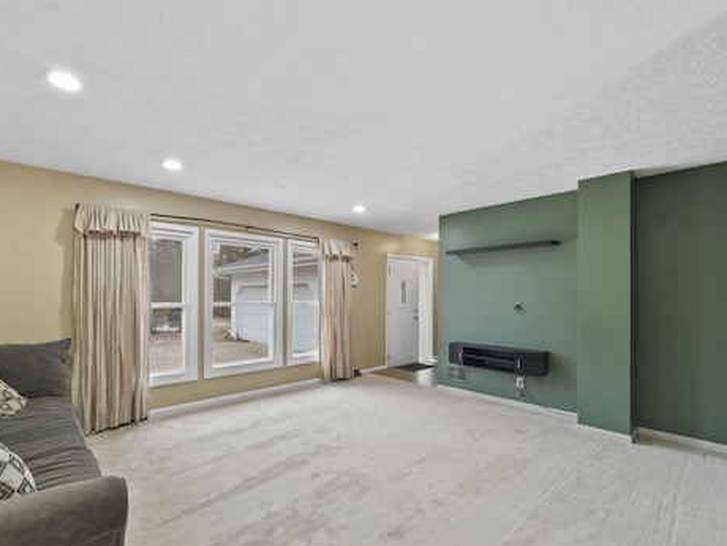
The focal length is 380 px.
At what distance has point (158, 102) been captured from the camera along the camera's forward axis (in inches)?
84.6

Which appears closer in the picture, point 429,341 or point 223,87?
point 223,87

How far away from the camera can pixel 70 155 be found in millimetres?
2873

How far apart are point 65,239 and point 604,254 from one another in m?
4.96

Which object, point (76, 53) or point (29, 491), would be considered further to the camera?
point (76, 53)

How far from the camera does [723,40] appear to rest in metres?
1.89

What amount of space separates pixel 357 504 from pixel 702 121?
127 inches

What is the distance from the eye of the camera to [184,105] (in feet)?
7.20

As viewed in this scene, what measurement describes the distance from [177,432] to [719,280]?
4.84m

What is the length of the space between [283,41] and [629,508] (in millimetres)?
3195

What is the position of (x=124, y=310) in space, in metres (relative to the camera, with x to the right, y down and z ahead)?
(-2.32, 0.37, 3.39)

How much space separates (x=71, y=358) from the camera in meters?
3.13

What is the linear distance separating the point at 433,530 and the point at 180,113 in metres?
2.82

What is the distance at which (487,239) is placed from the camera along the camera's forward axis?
4.91m

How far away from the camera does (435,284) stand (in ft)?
24.7

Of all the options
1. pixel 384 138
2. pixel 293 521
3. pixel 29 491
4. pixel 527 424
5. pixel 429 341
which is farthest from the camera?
pixel 429 341

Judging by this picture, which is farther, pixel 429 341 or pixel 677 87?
pixel 429 341

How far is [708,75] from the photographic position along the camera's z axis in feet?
7.10

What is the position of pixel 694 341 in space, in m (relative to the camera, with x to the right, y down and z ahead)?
(2.81, 0.61, 3.56)

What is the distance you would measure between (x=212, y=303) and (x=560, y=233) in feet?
12.8

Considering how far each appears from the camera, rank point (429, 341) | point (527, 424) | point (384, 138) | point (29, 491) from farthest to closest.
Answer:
point (429, 341) → point (527, 424) → point (384, 138) → point (29, 491)

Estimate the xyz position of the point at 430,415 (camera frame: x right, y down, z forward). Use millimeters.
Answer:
(682, 1528, 4015)

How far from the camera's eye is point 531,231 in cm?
456
